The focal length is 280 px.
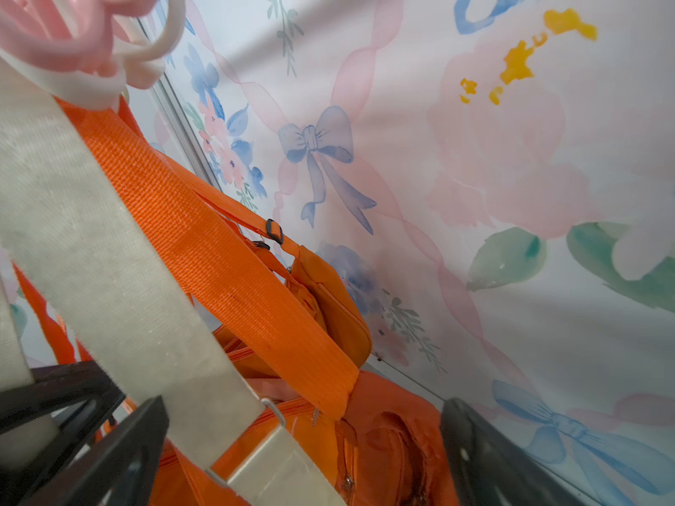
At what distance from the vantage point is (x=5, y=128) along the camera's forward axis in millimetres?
69

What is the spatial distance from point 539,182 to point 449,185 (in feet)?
0.223

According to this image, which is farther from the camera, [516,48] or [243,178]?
[243,178]

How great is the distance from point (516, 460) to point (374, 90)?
280mm

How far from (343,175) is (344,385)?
0.795ft

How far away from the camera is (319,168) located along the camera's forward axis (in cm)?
38.8

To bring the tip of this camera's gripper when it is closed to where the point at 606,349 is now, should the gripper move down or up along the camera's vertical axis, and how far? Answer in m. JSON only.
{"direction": "down", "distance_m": 0.023}

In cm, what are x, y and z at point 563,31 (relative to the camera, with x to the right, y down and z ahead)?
(12.9, -12.0, 17.9)

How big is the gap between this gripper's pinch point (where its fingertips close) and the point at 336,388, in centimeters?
10.5

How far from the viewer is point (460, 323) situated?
354 millimetres

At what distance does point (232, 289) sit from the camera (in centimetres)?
14.4

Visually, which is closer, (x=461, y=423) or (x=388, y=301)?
(x=461, y=423)

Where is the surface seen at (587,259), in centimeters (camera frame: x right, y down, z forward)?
(18.4, 0.4, 23.1)

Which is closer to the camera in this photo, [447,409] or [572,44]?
[447,409]

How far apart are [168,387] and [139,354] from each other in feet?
0.049

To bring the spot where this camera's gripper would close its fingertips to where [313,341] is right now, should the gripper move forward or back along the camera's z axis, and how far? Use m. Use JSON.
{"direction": "forward", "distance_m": 0.084}

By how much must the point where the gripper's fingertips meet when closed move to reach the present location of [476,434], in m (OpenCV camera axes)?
(0.046, -0.006, -0.016)

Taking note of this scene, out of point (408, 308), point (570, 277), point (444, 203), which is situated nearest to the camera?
point (570, 277)

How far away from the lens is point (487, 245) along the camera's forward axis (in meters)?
0.280

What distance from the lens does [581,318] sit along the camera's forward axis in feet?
0.842

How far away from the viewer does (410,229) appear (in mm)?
334

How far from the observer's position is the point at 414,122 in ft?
0.871

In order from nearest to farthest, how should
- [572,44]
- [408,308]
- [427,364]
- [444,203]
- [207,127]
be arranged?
1. [572,44]
2. [444,203]
3. [408,308]
4. [427,364]
5. [207,127]

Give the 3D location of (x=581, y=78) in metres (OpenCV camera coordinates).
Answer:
(0.143, -0.096, 0.184)

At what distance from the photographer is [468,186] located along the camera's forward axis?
0.263 m

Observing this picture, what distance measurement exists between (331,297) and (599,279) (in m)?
0.220

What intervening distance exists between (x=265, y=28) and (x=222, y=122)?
21.9 cm
